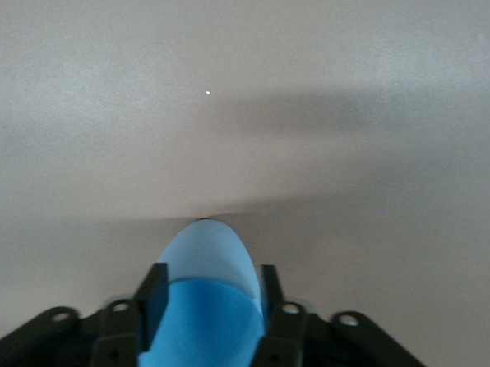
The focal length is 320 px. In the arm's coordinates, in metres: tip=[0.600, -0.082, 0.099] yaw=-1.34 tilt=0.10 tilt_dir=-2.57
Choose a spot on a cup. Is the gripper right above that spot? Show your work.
Cup: pixel (207, 294)
Where the gripper would land: (213, 293)
Offset right in the picture ≈ -0.002 m
Offset up in the picture ≈ 0.003 m
Picture right, in the arm's axes = (cos(yaw), sin(yaw)) = (cos(-1.34), sin(-1.34)) = (0.229, -0.973)
Picture up, in the arm's axes = (-sin(yaw), cos(yaw)) = (0.973, 0.229)
Move = offset right · picture right + offset up · picture up = -0.002 · (0.229, -0.973) + 0.003 · (0.973, 0.229) = (0.002, 0.003) m
Goal = tip + move = (0.600, -0.082) + (0.002, 0.003) = (0.602, -0.079) m
Distance to move = √(0.002² + 0.003²) = 0.004 m
Lined up (within 0.02 m)? 0.004 < 0.02, so yes
